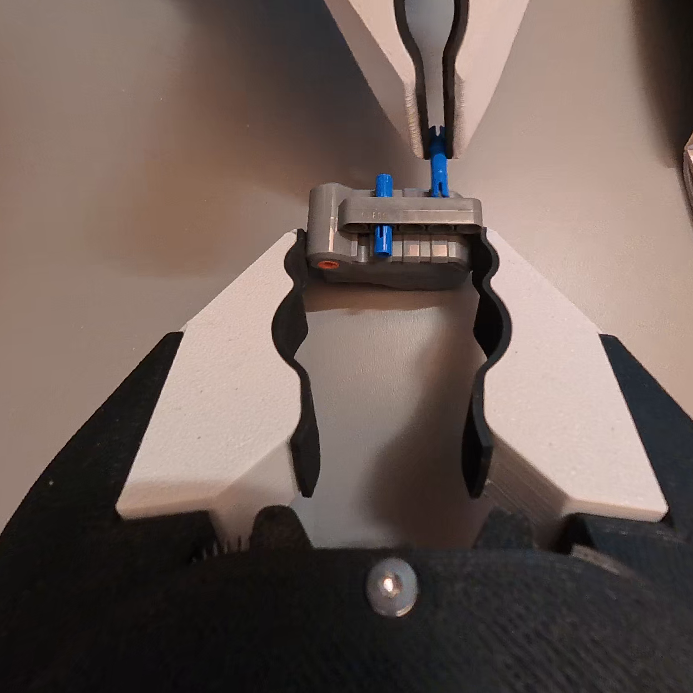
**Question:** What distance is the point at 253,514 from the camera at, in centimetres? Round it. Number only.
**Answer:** 7

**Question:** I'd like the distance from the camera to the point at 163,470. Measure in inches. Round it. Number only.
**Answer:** 3

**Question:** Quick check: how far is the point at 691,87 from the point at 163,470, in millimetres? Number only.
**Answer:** 223

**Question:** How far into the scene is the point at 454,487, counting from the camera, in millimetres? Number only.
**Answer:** 143

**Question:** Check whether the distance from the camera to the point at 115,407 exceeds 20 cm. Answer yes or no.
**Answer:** No

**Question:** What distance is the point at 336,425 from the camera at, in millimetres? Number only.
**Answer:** 149

